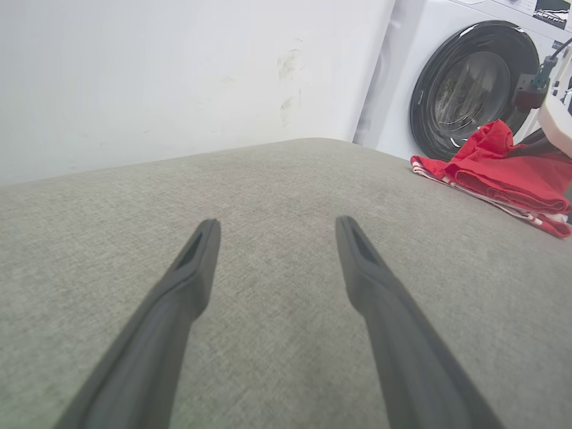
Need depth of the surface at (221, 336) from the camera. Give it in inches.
The surface at (221, 336) sits about 4.7 inches away.

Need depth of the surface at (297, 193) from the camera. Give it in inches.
The surface at (297, 193) sits about 10.1 inches away.

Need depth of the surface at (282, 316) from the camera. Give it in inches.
The surface at (282, 316) sits about 5.2 inches away.

